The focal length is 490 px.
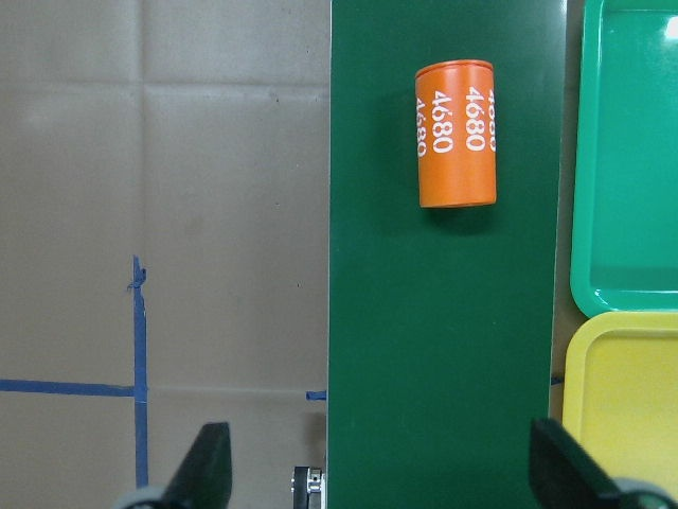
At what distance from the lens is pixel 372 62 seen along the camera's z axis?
0.311 metres

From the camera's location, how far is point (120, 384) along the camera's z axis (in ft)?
1.337

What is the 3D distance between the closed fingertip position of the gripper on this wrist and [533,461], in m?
0.047

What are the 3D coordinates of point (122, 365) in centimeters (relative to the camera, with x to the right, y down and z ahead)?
(-18.5, 9.5, 40.6)

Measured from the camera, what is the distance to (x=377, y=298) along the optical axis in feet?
1.063

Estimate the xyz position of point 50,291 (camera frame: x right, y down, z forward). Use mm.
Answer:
(-244, 33, 403)

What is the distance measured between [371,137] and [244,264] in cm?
15.3

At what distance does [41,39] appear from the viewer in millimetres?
388

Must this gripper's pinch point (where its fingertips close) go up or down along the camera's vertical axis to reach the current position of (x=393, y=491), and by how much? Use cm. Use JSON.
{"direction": "down", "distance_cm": 10.4}

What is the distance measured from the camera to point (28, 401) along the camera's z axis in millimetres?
410

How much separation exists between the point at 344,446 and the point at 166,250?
0.207 metres

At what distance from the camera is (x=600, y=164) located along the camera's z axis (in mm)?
382

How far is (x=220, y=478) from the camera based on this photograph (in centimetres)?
13.4

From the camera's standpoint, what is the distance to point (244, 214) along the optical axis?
394 millimetres

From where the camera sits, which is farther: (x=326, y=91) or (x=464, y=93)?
(x=326, y=91)

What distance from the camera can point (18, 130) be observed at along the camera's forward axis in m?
0.394

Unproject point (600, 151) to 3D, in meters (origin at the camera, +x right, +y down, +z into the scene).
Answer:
(0.198, -0.078, 0.381)

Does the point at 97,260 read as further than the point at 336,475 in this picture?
Yes

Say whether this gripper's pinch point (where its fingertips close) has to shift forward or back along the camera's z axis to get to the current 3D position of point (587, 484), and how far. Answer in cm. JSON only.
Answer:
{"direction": "back", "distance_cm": 4.8}

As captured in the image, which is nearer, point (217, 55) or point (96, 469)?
point (217, 55)

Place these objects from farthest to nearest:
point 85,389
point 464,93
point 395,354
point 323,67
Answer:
point 85,389 → point 323,67 → point 395,354 → point 464,93

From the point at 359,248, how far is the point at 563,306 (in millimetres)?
184

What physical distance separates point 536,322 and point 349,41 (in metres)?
0.219

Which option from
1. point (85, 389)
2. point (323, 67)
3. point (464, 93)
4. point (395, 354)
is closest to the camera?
point (464, 93)

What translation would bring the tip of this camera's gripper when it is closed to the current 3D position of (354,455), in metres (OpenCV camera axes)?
(-0.005, 0.078, 0.172)

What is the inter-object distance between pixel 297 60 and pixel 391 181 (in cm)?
14.1

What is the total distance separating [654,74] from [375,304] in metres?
0.282
